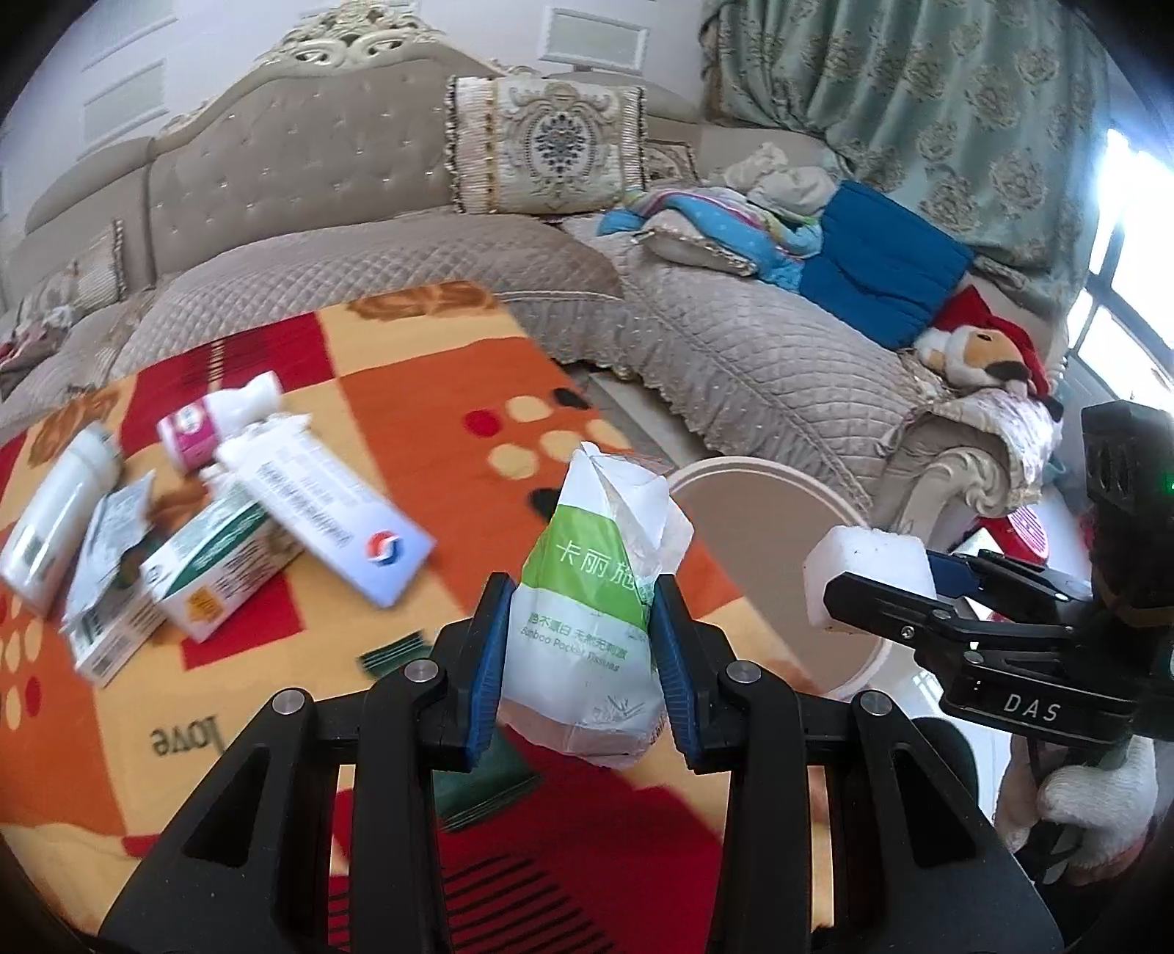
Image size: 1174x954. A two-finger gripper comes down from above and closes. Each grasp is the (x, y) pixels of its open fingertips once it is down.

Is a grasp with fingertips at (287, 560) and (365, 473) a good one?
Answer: Yes

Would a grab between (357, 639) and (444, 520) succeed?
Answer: No

